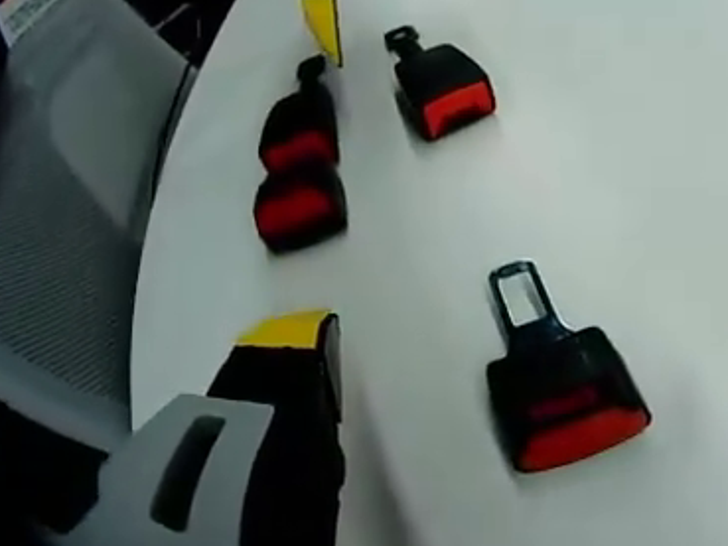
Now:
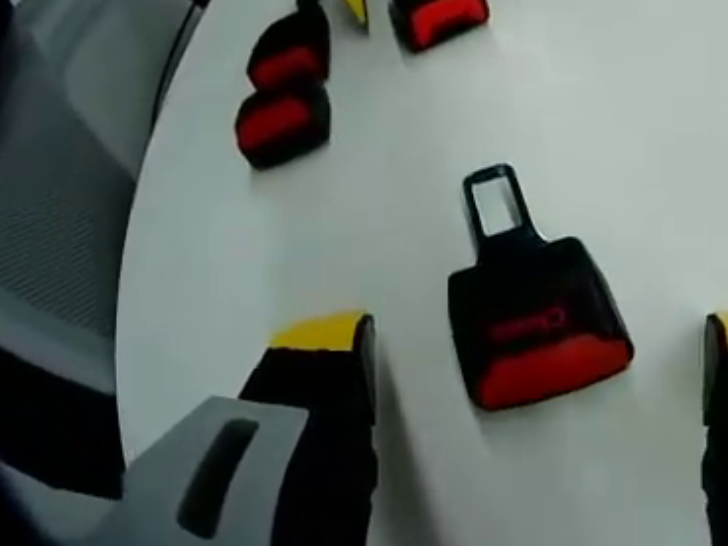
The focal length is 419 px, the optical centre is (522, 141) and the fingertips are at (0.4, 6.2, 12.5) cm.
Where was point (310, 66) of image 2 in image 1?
[322, 150]
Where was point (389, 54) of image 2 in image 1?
[399, 140]
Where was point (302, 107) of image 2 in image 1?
[321, 197]
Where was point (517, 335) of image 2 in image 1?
[552, 413]
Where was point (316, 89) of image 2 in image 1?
[329, 174]
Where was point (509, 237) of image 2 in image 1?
[536, 327]
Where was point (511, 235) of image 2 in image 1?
[537, 325]
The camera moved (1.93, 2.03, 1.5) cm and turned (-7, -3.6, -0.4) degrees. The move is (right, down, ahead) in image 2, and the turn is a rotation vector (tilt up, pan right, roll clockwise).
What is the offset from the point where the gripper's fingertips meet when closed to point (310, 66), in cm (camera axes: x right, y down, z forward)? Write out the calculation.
In image 1: (322, 150)
Lens distortion: too large to triangulate
Depth by eye ≈ 21.9 cm
Right of the camera ≈ -12.3 cm
Down from the camera ≈ -4.4 cm
Offset = (right, down, depth) − fingertips = (-12.3, -4.4, 21.9) − (0.4, 6.2, 12.5) = (-12.7, -10.6, 9.4) cm
If I closed now, would that point be between the fingertips? no
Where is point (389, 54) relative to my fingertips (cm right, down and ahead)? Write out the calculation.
In image 1: (399, 140)
Lens distortion: too large to triangulate
Depth by eye ≈ 24.4 cm
Right of the camera ≈ -8.1 cm
Down from the camera ≈ -5.4 cm
Offset = (right, down, depth) − fingertips = (-8.1, -5.4, 24.4) − (0.4, 6.2, 12.5) = (-8.5, -11.6, 11.9) cm
If I closed now, would that point be between the fingertips? no
